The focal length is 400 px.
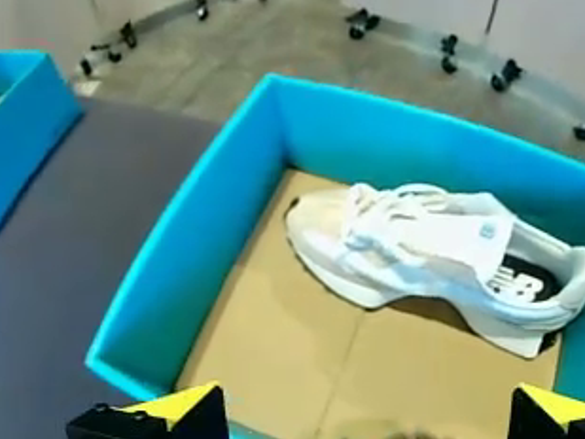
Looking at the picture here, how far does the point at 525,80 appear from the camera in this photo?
5.394ft

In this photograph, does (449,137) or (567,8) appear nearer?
(449,137)

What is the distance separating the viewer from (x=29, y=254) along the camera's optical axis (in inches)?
18.63

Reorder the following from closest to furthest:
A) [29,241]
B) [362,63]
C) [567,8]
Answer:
[29,241] → [567,8] → [362,63]

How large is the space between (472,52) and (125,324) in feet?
6.68

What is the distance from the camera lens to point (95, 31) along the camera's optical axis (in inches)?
81.97

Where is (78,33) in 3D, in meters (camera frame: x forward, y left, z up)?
(1.961, 1.331, 1.108)

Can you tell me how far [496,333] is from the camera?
32.1 cm

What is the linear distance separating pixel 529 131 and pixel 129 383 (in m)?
1.80

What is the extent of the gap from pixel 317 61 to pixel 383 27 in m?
0.47

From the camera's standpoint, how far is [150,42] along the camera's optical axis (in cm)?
222.6

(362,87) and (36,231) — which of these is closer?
(36,231)

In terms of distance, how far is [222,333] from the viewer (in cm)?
38.1

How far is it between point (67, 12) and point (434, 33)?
205.9cm

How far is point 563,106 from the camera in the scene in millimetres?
1579

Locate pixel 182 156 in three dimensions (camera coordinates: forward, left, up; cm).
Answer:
(52.5, 15.1, 8.6)

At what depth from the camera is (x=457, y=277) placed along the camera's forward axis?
27.4 centimetres

